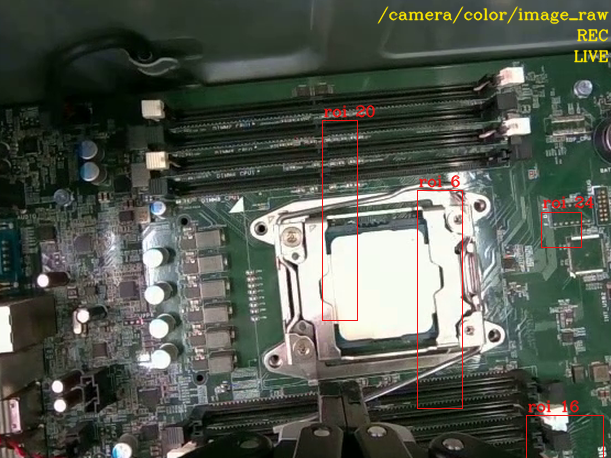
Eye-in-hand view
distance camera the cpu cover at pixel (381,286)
Depth: 17.7 cm.
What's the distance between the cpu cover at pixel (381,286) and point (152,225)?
Estimated: 9.9 cm.
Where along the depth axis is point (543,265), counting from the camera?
Estimated at 18.7 cm.
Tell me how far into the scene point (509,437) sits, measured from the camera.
About 17.9 cm.
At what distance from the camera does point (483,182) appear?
Approximately 18.7 cm.
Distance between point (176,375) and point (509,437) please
I'd say 14.0 cm.
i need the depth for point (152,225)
It's 18.4 cm away.
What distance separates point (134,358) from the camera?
Roughly 18.2 cm.
